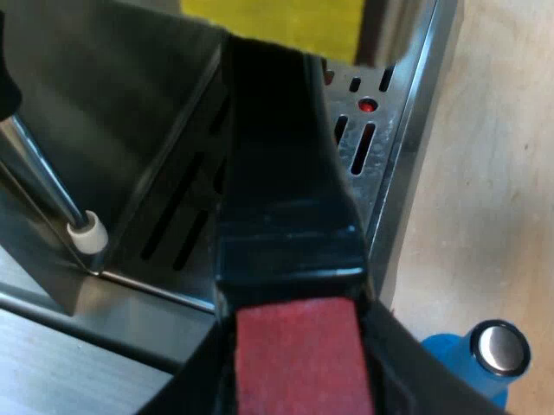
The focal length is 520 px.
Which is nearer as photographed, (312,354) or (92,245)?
(312,354)

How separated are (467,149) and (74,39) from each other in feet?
0.847

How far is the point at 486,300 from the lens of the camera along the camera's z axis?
0.293 meters

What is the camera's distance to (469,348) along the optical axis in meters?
0.214

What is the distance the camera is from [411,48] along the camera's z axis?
0.317 m

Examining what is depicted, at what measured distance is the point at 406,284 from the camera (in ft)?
0.972

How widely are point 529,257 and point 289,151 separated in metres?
0.253

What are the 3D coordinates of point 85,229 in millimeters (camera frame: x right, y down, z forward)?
(-78, 4, 208)

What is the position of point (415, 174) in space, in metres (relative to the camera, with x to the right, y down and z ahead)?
(0.070, -0.025, 0.281)

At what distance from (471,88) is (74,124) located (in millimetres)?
288

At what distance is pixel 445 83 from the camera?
0.381 meters

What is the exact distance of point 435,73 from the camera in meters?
0.310

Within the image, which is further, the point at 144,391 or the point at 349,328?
the point at 144,391

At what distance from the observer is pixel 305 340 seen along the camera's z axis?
0.082 m

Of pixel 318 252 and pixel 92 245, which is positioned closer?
pixel 318 252

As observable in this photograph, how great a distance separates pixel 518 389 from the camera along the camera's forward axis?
268 mm

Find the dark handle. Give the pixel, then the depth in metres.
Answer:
(277, 173), 0.098 metres
